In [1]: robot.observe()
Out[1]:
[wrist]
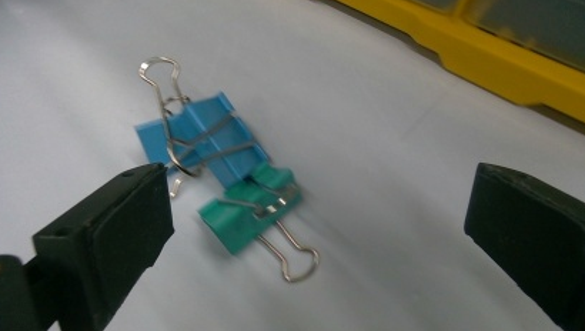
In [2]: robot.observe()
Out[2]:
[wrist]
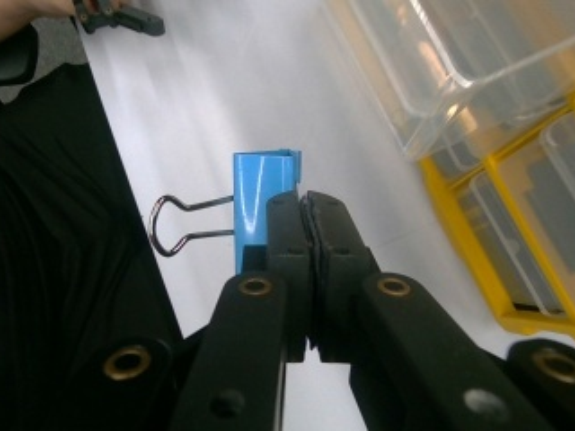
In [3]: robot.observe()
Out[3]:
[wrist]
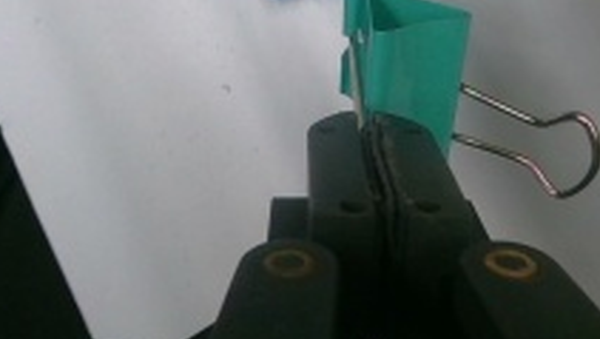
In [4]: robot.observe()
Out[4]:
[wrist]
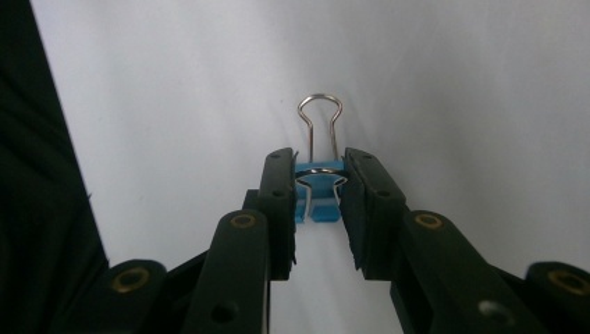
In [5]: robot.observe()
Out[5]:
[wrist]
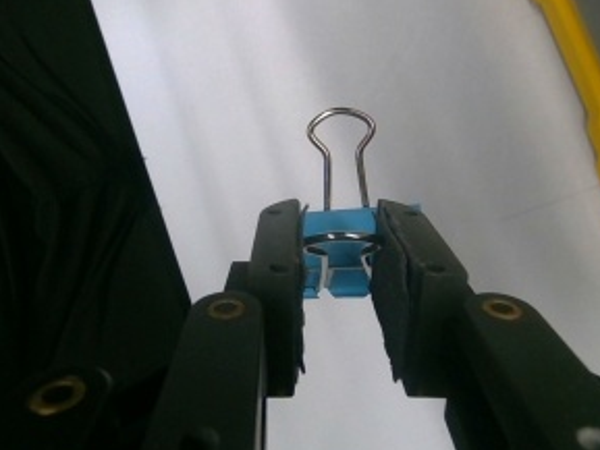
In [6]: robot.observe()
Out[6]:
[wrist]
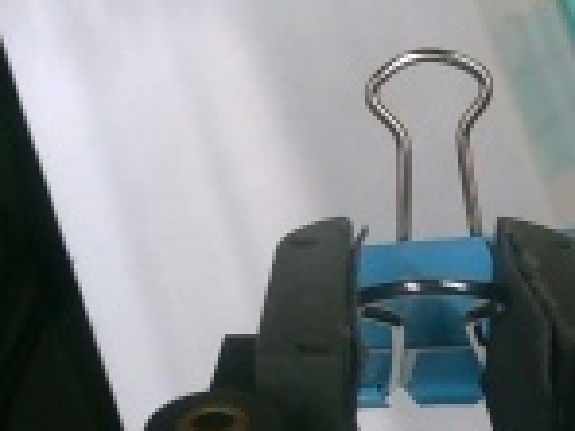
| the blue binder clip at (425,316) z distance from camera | 0.114 metres |
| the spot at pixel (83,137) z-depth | 0.467 metres |
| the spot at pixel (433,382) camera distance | 0.119 metres |
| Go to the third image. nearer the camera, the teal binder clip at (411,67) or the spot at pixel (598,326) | the spot at pixel (598,326) |
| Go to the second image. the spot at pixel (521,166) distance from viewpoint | 0.255 metres |
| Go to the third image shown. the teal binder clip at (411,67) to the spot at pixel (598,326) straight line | 0.072 metres |
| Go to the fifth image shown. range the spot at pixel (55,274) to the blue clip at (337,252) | 0.321 metres |
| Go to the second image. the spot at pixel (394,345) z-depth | 0.062 metres |
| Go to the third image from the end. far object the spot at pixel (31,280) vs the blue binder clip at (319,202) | the spot at pixel (31,280) |
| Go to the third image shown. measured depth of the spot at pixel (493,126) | 0.170 metres |
